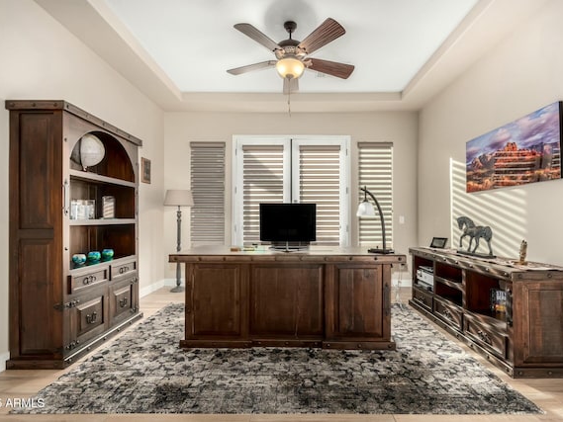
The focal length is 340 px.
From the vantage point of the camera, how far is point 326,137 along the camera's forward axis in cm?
585

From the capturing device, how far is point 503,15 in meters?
2.96

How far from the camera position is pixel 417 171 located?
577 centimetres

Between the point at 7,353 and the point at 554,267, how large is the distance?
14.0 ft

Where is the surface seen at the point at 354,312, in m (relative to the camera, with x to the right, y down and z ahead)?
(0.65, 0.91, 3.00)

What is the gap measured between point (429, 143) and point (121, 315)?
486cm

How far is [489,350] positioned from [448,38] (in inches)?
124

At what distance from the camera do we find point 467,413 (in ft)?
6.59

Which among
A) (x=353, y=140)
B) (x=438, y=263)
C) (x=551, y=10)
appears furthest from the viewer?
(x=353, y=140)

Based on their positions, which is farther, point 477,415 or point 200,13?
point 200,13

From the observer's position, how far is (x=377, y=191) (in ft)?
19.0

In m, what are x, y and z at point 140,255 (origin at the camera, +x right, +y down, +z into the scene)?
(-2.06, 0.66, 5.06)

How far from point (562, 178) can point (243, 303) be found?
2807mm

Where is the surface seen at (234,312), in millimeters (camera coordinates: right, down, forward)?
(-423, 914, 3058)

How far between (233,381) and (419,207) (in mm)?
4433

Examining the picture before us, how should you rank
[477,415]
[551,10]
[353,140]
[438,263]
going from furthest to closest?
1. [353,140]
2. [438,263]
3. [551,10]
4. [477,415]

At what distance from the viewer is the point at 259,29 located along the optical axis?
357 cm

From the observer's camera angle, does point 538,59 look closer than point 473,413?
No

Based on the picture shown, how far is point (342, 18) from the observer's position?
335 centimetres

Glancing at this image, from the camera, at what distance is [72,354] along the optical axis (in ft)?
9.18

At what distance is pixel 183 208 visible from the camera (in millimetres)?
5894

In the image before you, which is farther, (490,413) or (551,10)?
(551,10)

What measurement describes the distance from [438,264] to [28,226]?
3994 mm
